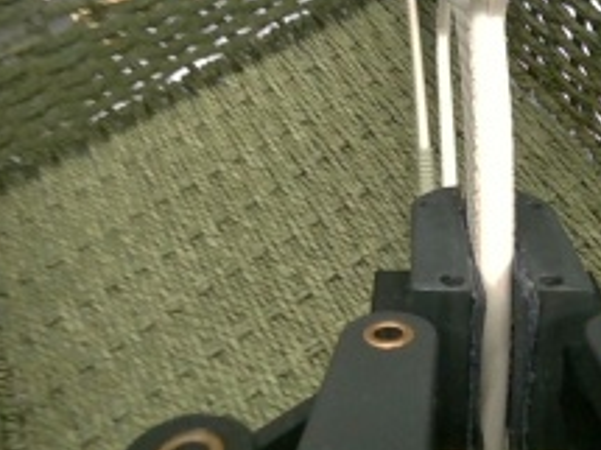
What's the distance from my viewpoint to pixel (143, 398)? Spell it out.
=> Twenty-four centimetres
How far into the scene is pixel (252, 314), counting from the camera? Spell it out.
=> Twenty-five centimetres
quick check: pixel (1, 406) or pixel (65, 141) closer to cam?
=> Pixel (1, 406)
